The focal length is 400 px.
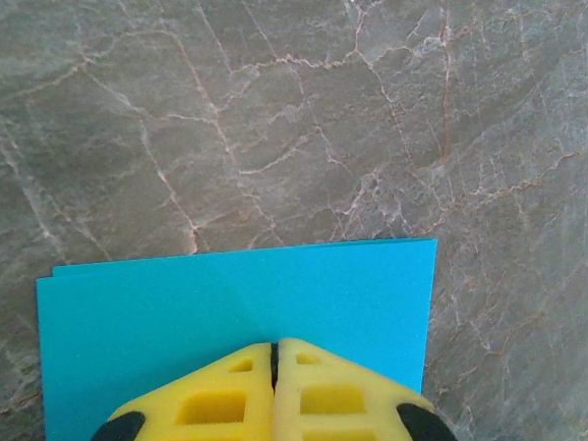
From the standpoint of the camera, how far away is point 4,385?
0.215 ft

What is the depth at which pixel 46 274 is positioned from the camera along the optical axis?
6.6 centimetres

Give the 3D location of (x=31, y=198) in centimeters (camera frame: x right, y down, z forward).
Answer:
(-4.3, -0.4, 6.4)

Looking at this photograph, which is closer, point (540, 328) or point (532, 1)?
point (532, 1)

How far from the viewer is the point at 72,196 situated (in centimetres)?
6.7

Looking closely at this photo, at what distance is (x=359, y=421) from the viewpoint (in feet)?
0.196

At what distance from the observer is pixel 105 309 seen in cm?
7.2

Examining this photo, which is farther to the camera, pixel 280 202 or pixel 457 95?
pixel 457 95

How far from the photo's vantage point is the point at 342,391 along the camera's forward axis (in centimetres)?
7.2

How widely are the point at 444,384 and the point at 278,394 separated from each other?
89 mm

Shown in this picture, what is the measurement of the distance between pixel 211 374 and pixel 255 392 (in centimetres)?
1.1

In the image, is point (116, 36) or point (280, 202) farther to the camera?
point (280, 202)

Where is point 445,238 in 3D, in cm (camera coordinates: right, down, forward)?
(4.6, 0.6, 12.3)

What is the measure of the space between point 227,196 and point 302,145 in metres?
0.021

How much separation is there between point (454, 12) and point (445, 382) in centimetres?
11.4

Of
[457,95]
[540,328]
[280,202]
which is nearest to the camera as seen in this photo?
[280,202]

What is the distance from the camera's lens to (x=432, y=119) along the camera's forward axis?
113 millimetres

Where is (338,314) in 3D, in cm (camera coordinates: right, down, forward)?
(1.1, 2.3, 9.9)

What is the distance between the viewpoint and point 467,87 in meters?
0.119

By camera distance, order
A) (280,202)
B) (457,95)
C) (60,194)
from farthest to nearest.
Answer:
(457,95) > (280,202) > (60,194)

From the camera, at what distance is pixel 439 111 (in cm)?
11.4

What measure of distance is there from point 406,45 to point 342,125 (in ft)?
0.098
